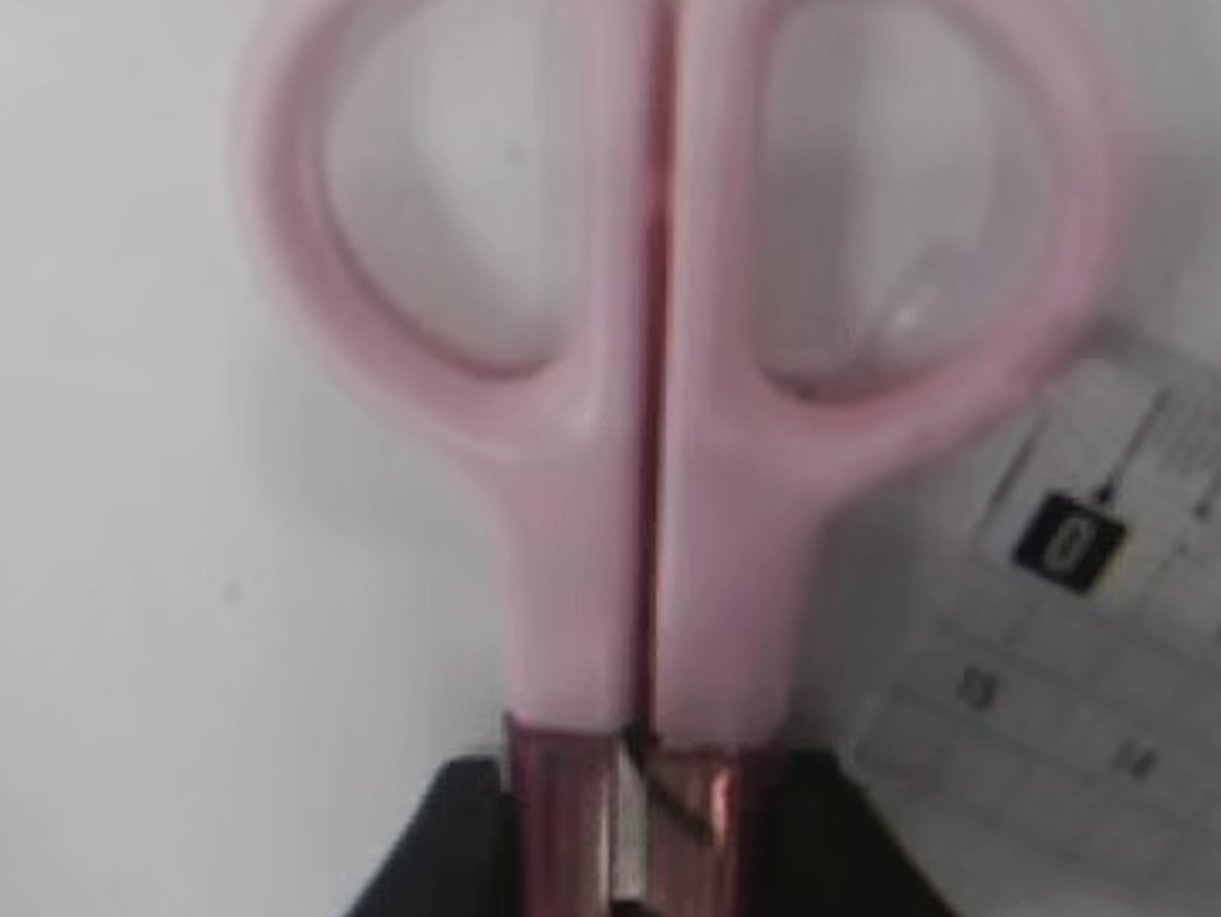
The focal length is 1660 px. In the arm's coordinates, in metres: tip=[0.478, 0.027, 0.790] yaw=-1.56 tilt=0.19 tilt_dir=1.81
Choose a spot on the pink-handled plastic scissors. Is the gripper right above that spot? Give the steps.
Pink-handled plastic scissors: pixel (657, 353)
Going straight down, the gripper lands at: (630, 805)
Offset right in the image ≈ 0.002 m
Offset up in the image ≈ 0.037 m
Image right, in the arm's axes = (cos(yaw), sin(yaw)) = (cos(-1.56), sin(-1.56)) = (0.011, -1.000)
Image up, in the arm's axes = (-sin(yaw), cos(yaw)) = (1.000, 0.011)
Move = offset right × image right + offset up × image up = 0.002 × (0.011, -1.000) + 0.037 × (1.000, 0.011) = (0.037, -0.002) m
New position = tip + move = (0.478, 0.027) + (0.037, -0.002) = (0.515, 0.025) m
Distance to move = √(0.037² + (-0.002)²) = 0.037 m
Lined up (within 0.02 m)? 0.037 ≥ 0.02, so no
